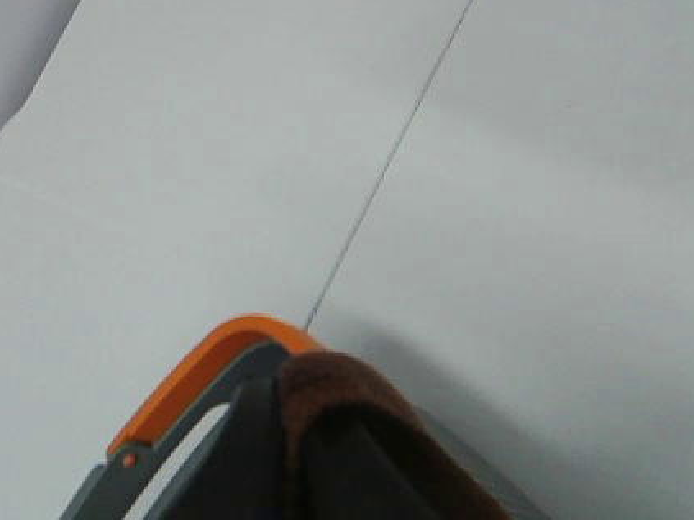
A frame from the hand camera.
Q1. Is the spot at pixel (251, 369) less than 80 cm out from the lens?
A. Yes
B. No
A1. A

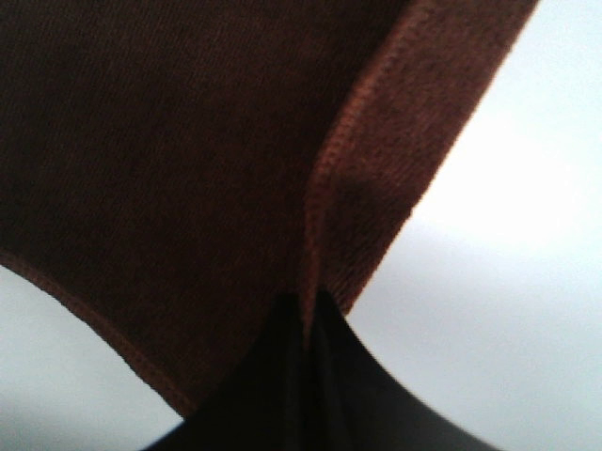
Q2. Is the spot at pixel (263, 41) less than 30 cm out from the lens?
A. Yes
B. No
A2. A

